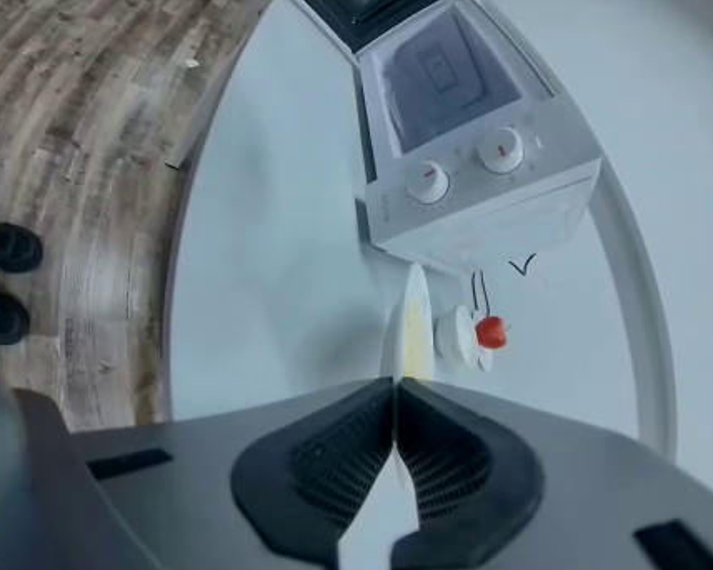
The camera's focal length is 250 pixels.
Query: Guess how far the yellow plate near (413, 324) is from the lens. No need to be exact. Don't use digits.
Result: One hundred thirty-nine millimetres
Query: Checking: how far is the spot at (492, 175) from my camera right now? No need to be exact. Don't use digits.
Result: One hundred ninety millimetres
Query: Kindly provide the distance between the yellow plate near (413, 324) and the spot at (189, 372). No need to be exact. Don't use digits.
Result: One hundred thirty-four millimetres
